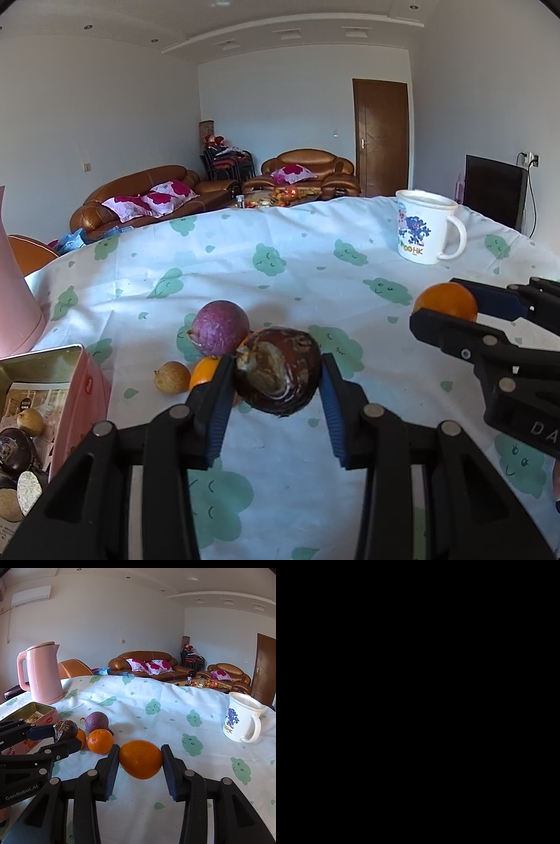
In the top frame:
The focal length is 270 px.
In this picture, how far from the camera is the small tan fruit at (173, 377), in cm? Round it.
17 cm.
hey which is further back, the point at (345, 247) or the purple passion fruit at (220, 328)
The point at (345, 247).
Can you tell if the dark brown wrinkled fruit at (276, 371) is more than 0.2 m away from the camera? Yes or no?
No.
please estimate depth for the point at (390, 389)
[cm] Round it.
17 cm.
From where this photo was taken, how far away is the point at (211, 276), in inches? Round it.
13 in.
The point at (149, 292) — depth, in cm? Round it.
32 cm.
